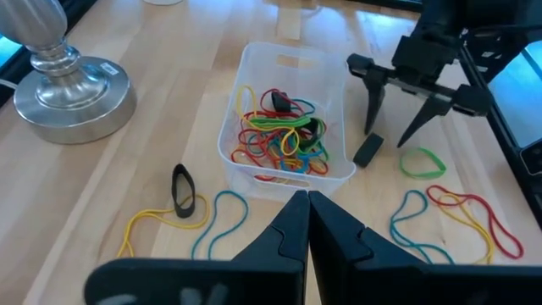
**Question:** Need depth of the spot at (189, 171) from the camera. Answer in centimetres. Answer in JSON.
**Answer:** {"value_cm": 33.4}

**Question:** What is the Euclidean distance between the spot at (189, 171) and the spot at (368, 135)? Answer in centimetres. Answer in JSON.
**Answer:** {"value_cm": 25.9}

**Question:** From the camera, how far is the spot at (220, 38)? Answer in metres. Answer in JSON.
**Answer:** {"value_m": 0.494}

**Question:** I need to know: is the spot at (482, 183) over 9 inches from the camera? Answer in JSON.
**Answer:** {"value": true}

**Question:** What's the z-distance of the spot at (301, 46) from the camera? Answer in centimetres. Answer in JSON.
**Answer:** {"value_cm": 51.2}

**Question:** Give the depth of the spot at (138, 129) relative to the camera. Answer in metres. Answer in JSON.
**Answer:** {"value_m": 0.360}

